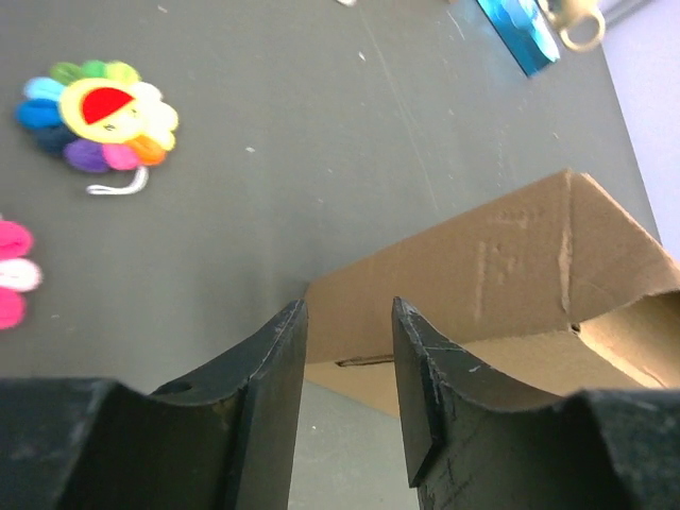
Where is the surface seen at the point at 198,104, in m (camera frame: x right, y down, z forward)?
(-0.095, -0.098, 0.267)

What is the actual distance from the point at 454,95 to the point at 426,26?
0.268 feet

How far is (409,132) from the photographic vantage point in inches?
14.94

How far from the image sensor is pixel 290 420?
0.112m

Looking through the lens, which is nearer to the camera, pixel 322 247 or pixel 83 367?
pixel 83 367

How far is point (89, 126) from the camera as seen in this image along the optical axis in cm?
20.8

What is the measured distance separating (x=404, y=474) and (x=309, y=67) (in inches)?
12.28

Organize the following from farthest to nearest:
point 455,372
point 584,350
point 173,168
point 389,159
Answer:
point 389,159, point 173,168, point 584,350, point 455,372

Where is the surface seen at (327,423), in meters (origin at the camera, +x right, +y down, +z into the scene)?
(-0.011, 0.105, 0.260)

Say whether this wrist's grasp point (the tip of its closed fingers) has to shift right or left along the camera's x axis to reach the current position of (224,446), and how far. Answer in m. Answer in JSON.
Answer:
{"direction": "left", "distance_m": 0.018}

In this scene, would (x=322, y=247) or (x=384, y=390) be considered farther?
(x=322, y=247)

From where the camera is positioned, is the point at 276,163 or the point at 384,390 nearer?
the point at 384,390

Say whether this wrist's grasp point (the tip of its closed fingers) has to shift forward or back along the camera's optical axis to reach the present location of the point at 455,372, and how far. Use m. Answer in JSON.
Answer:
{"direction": "back", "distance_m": 0.066}

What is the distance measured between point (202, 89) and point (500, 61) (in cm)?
40.2

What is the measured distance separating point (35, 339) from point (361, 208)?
218 millimetres

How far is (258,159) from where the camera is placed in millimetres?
282

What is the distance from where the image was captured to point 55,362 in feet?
0.627

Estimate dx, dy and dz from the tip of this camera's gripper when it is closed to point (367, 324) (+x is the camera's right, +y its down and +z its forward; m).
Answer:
(0.009, 0.014, 0.049)

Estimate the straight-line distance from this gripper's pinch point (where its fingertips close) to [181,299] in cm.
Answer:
12.3

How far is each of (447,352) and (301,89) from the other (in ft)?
0.905

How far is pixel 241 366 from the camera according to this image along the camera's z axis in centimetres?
8.8

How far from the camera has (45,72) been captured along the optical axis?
221mm

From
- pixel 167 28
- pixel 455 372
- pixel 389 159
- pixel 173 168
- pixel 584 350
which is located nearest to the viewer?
pixel 455 372

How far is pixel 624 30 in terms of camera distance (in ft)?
2.580

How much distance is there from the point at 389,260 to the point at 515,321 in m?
0.084

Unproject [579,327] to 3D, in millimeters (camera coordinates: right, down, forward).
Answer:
(65, 20, 114)

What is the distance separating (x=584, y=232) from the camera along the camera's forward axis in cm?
12.1
